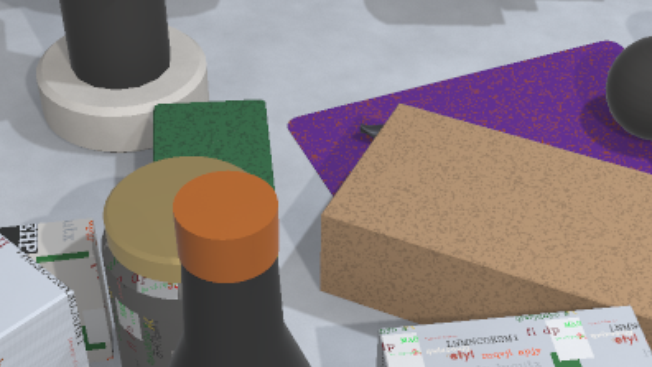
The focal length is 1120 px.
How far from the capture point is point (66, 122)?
2.291 ft

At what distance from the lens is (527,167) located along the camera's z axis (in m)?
0.609

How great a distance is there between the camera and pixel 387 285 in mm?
589

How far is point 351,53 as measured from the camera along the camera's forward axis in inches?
31.31
